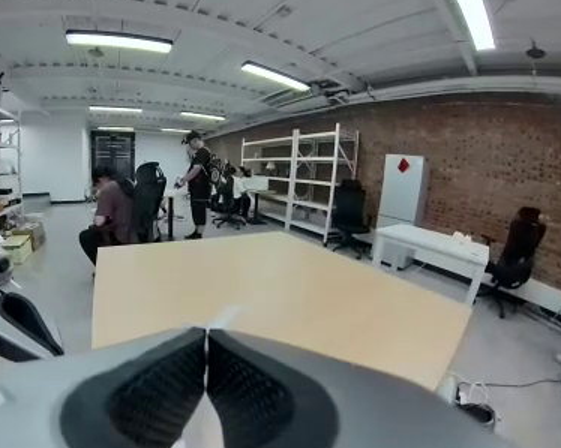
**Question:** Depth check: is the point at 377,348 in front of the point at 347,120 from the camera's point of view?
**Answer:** Yes.

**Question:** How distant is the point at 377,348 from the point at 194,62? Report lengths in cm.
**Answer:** 422 cm.

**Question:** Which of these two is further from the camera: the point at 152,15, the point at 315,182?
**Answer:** The point at 315,182.

